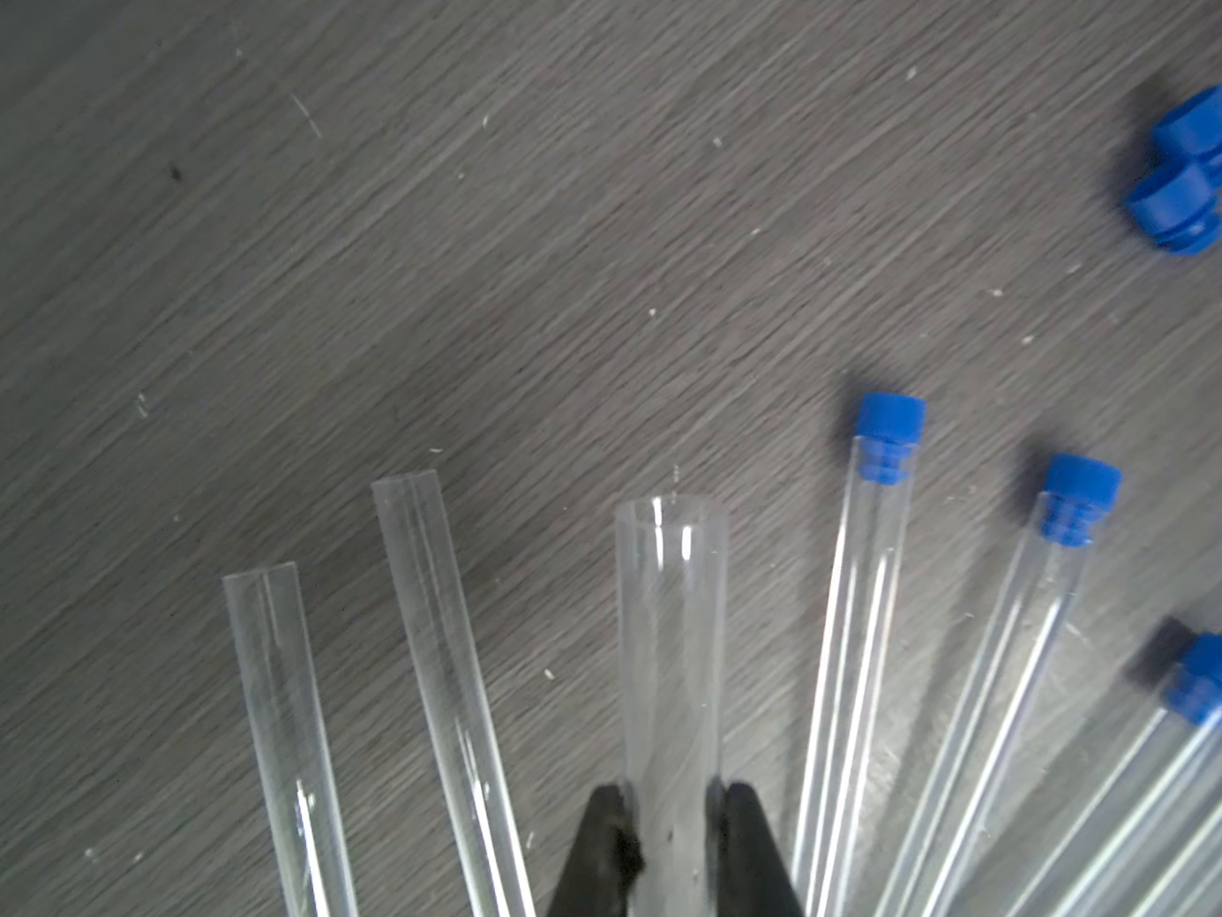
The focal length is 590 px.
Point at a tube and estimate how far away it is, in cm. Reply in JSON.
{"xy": [266, 610], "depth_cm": 15.5}
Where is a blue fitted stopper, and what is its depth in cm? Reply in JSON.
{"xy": [1219, 676], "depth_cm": 14.8}
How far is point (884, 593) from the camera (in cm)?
15.9
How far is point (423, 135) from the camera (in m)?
0.154
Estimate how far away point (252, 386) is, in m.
0.154
